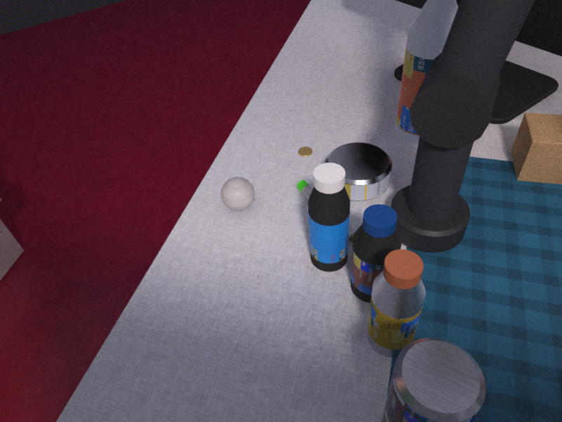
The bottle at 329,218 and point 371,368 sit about 14 cm from each other.
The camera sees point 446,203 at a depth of 47 cm.
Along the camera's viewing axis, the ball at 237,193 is 54 cm out.
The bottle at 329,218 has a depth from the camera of 43 cm.
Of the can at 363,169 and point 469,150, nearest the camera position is point 469,150.
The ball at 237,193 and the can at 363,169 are 16 cm apart.
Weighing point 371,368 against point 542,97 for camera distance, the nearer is point 371,368.
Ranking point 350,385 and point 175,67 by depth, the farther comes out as point 175,67.
